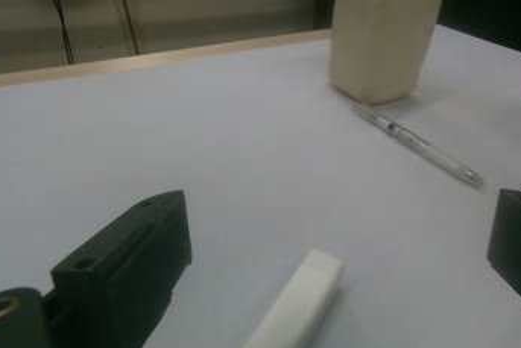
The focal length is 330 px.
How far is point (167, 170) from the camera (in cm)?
24.5
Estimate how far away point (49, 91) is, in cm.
31.9
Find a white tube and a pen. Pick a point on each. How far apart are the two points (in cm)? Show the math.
White tube: pixel (278, 341), depth ≈ 13.3 cm
Pen: pixel (404, 136), depth ≈ 29.1 cm
Offset across the image ≈ 14.4 cm
Depth offset = 29.1 − 13.3 = 15.8 cm
Total distance = √(offset across the image² + depth offset²) = √(14.4² + 15.8²) = 21.4 cm
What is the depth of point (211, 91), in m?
0.34
